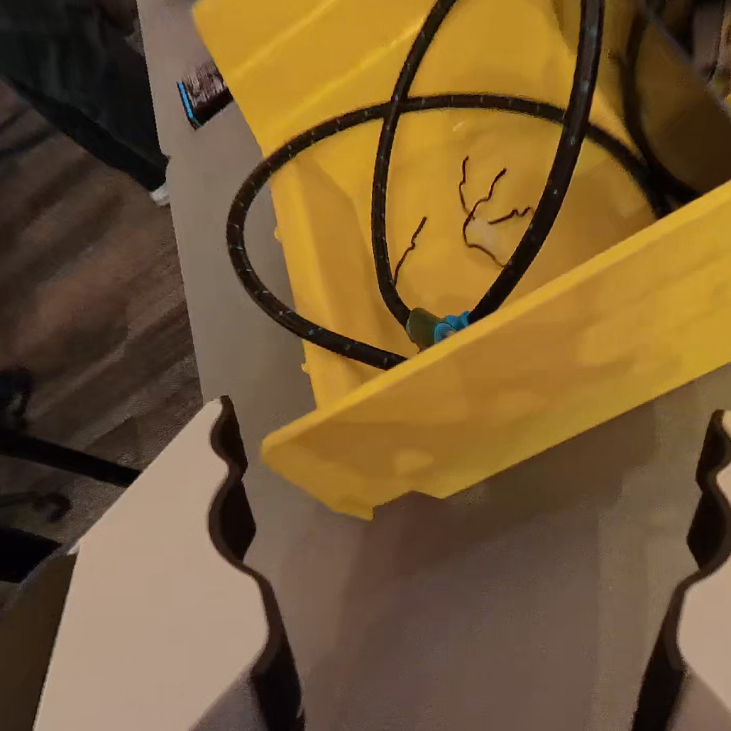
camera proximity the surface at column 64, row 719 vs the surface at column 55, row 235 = surface at column 64, row 719
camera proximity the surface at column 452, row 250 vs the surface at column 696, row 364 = surface at column 696, row 364
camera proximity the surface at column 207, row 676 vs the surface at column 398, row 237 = surface at column 207, row 676
